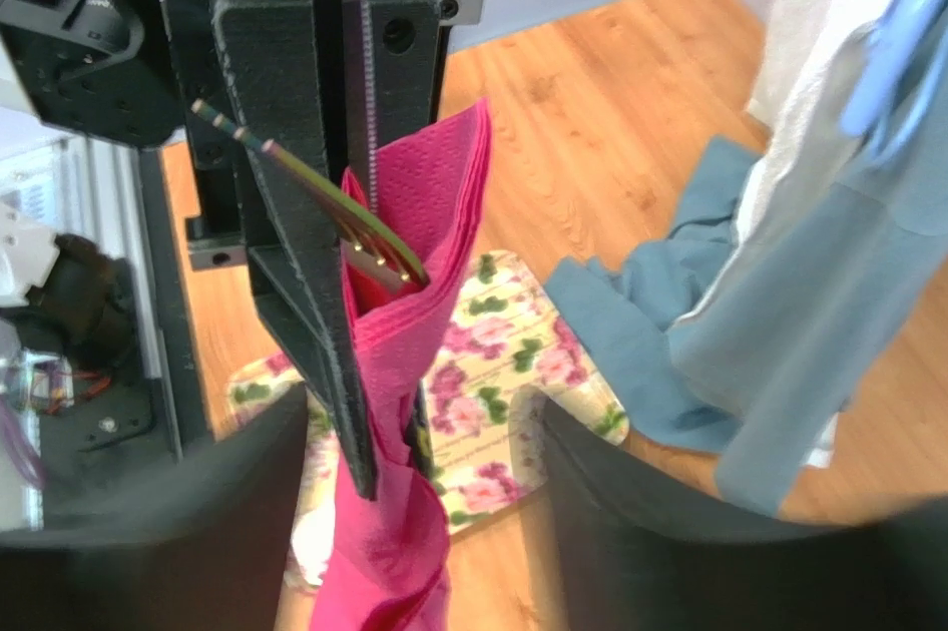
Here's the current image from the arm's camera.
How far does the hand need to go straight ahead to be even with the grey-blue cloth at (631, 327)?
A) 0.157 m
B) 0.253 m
B)
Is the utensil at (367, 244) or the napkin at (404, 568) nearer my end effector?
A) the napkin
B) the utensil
B)
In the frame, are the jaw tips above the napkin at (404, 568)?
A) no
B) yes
B)
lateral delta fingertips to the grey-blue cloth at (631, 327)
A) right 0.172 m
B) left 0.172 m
A)
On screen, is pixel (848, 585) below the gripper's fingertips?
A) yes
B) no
A)
